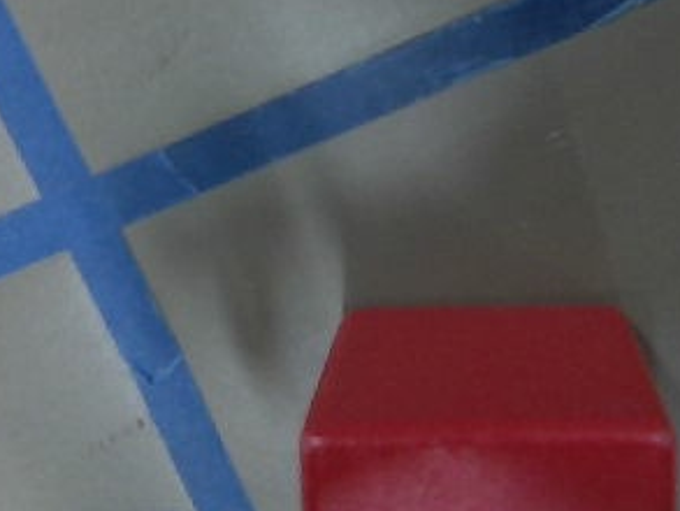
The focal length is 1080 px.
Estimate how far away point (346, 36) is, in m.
0.179
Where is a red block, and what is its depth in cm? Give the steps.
Position in the image: (490, 444)
Endpoints: (305, 505), (674, 505)
Span in pixels = 674 - 305 = 369 px
True span ≈ 4.9 cm
Distance = focal length * true span / span in pixels = 1080 * 4.9 / 369 = 14.3 cm
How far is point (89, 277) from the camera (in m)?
0.188
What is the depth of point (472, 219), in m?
0.184
